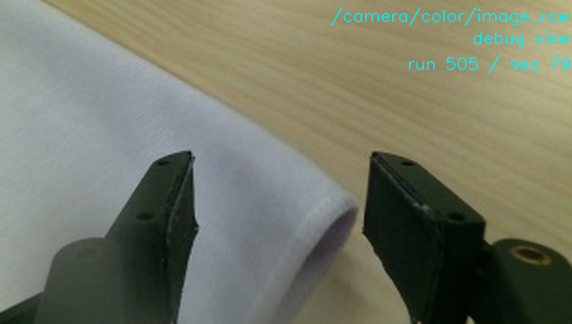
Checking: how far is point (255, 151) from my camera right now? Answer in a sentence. Point (255, 151) sits about 14.6cm away.
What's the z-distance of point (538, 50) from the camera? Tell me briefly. Somewhere near 18.6cm.
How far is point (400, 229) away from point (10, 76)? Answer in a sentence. It's about 18.2cm.
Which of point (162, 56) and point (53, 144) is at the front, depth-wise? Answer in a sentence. Point (53, 144) sits closer.
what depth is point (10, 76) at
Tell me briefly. Looks like 17.2cm.
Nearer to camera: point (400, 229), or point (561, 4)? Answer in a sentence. It's point (400, 229).
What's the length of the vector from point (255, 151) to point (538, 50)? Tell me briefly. roughly 13.6cm
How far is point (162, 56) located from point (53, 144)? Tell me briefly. ~6.2cm
